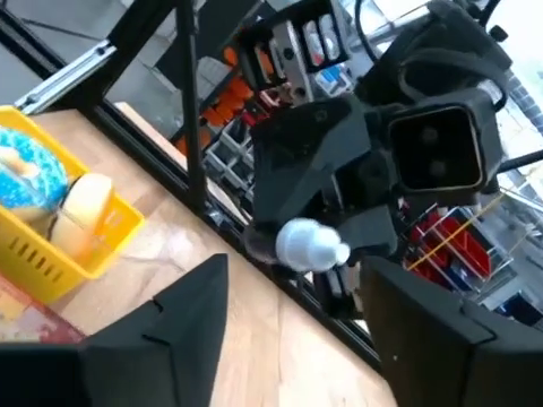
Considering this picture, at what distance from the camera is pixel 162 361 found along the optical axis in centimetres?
5.4

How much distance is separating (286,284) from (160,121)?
2465mm

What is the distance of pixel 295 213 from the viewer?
0.138 m

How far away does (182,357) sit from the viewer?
64 millimetres

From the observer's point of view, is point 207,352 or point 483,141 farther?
point 483,141

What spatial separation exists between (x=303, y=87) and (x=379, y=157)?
56mm

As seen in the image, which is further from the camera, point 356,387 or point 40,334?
point 356,387

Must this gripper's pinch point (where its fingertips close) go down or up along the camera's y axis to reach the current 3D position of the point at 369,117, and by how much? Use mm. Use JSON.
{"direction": "up", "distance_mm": 66}

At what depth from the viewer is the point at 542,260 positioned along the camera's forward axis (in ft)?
14.661

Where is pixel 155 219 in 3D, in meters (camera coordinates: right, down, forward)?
(-0.150, 0.021, 0.467)

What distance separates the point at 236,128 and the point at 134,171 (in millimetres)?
1678

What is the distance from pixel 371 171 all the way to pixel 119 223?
0.233 m

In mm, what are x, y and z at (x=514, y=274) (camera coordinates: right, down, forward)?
(2971, 868, 4552)

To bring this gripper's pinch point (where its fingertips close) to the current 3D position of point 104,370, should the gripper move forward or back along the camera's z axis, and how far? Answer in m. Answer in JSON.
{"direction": "back", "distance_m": 0.071}

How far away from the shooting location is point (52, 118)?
1.489ft

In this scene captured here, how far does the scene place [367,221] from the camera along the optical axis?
0.605ft

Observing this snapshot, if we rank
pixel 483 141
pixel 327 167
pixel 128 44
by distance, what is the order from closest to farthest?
1. pixel 327 167
2. pixel 483 141
3. pixel 128 44

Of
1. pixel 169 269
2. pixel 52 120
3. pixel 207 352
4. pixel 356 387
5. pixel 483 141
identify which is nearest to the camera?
pixel 207 352

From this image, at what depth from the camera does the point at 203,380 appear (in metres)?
0.077

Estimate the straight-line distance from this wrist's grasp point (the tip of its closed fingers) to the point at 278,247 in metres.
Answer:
0.020

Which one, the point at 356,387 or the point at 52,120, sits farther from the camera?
the point at 356,387

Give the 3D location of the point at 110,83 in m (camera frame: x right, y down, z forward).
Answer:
(-0.230, -0.172, 0.511)

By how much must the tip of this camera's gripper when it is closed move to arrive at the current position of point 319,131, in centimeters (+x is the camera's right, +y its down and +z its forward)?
(1.6, -5.3, 6.6)

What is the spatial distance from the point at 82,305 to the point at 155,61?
4348 millimetres

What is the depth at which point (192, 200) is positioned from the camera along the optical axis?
55.8 cm

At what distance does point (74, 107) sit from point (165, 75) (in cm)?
389.4

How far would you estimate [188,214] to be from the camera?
1.795ft
